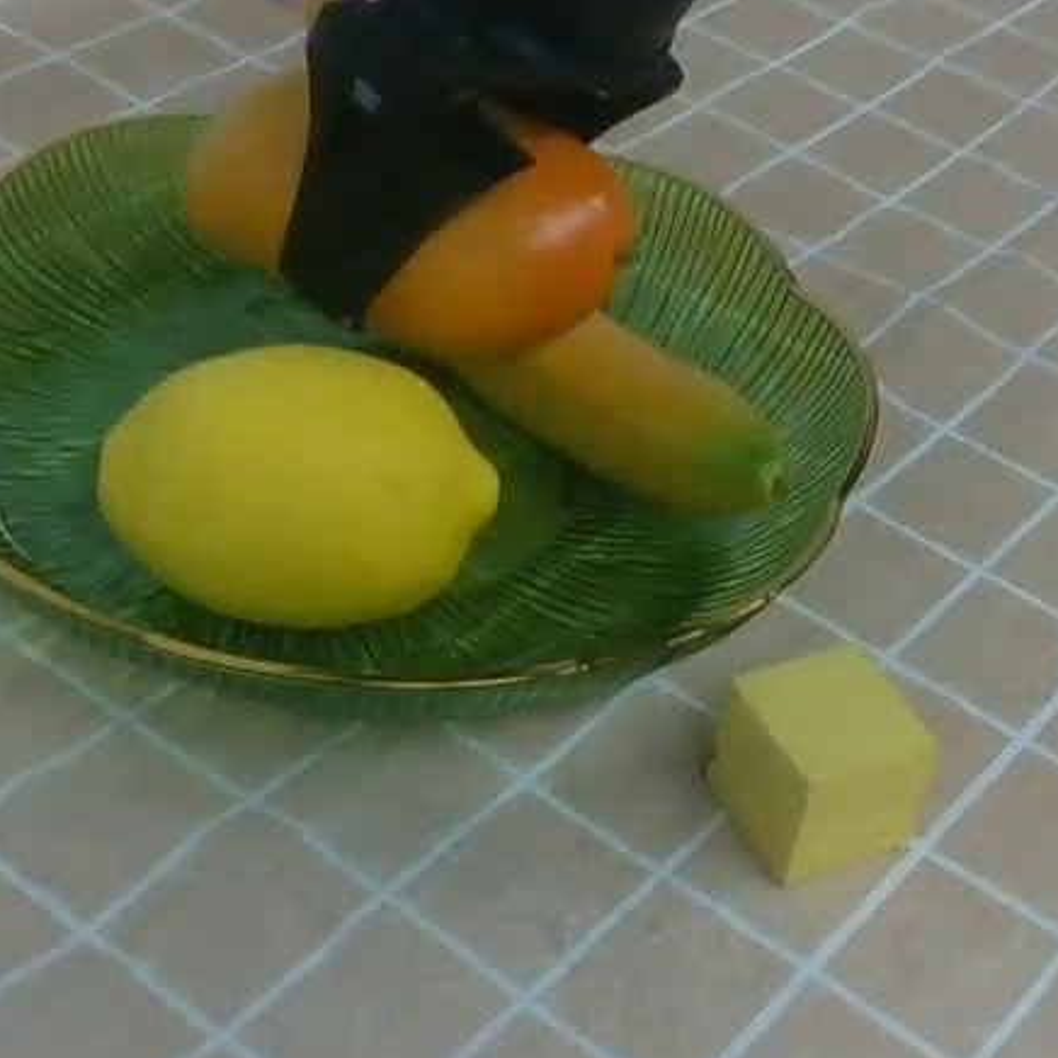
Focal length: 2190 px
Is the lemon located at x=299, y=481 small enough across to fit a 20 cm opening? Yes.
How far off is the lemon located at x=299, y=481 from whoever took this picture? Maybe 47.9 cm.
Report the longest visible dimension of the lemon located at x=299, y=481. It's 9.1 cm long.
